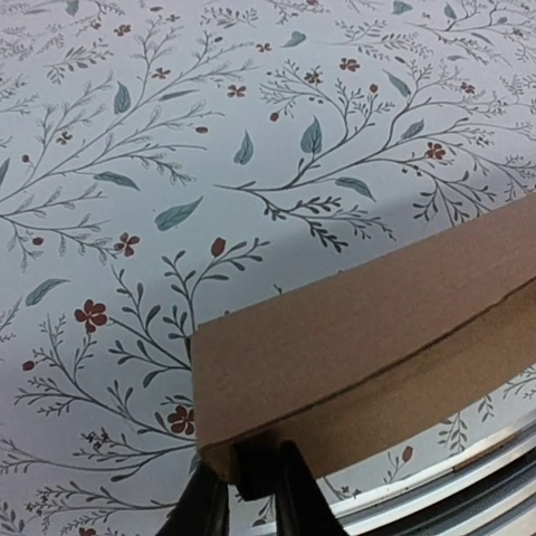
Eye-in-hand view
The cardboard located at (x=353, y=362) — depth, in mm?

81 mm

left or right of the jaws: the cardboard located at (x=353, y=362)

right

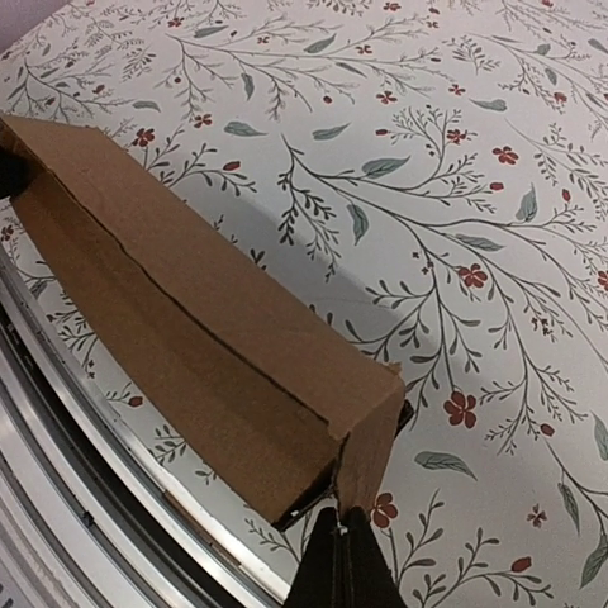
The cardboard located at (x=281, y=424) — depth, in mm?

121 mm

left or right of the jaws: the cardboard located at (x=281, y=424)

left

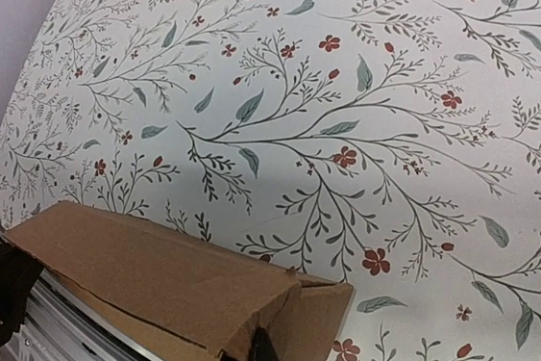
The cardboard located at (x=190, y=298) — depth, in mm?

108 mm

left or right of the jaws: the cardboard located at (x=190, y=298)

left

